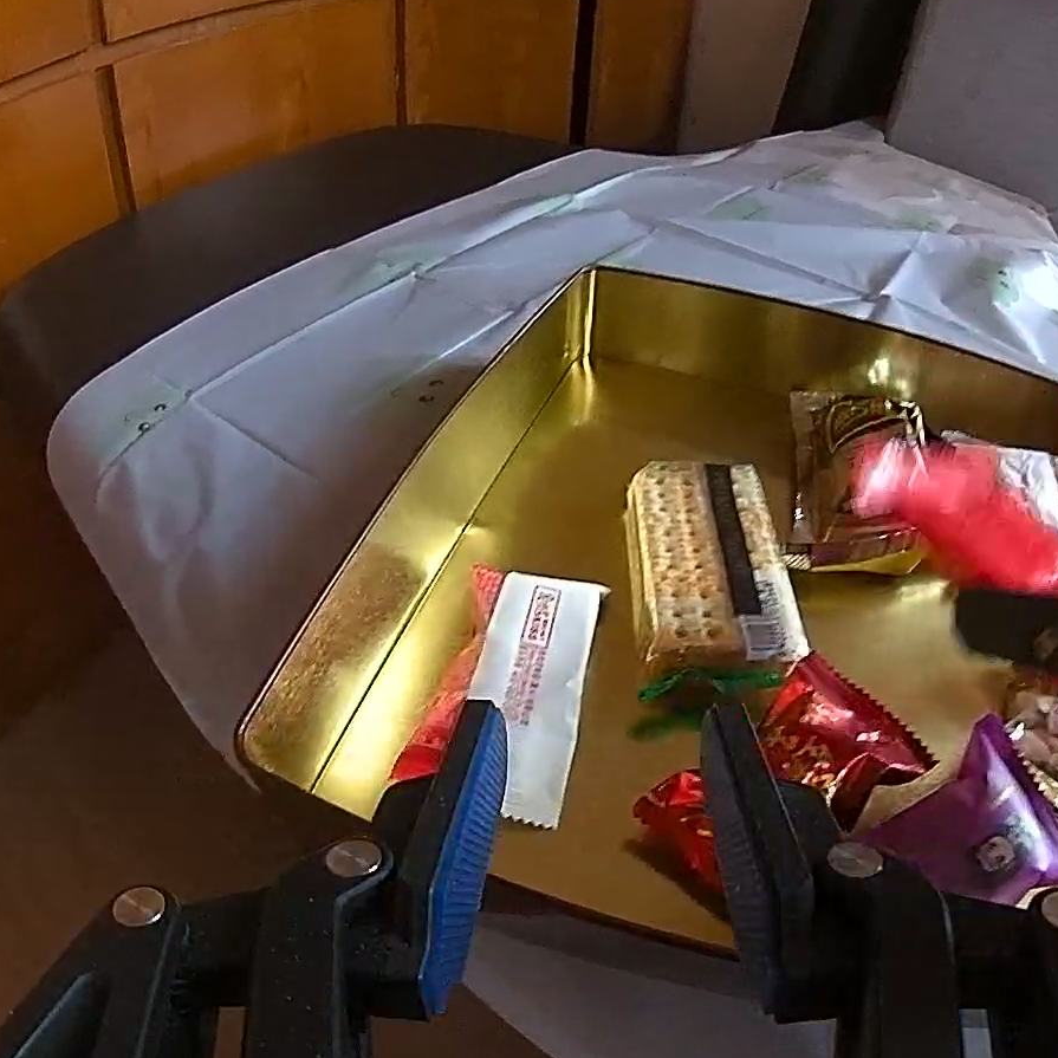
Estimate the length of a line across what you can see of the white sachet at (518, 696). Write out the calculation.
Physical span ≈ 3.2 cm
Endpoints: (470, 686), (581, 709)
Apparent span = √((581 − 470)² + (709 − 686)²) = 113 px
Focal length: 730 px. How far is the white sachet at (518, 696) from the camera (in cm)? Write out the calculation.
Depth = focal length × physical span / apparent span = 730 × 3.2 / 113 = 20.7 cm
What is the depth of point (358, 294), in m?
0.399
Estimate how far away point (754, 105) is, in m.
1.260
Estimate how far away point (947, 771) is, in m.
0.201
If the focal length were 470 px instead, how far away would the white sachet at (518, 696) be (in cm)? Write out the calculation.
Depth = focal length × physical span / apparent span = 470 × 3.2 / 113 = 13.3 cm
